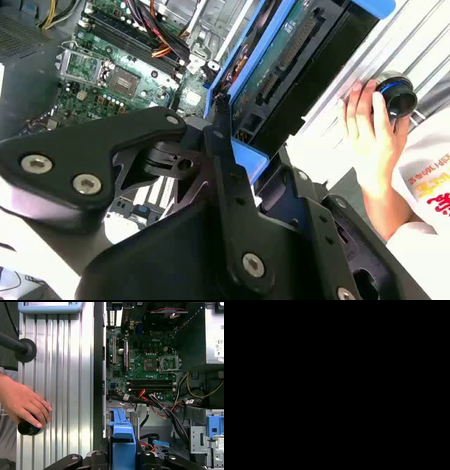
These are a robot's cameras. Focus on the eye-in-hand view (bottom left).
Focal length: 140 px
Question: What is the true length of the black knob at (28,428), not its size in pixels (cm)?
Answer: About 6.3 centimeters.

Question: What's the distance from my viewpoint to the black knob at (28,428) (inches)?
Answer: About 16.4 inches.

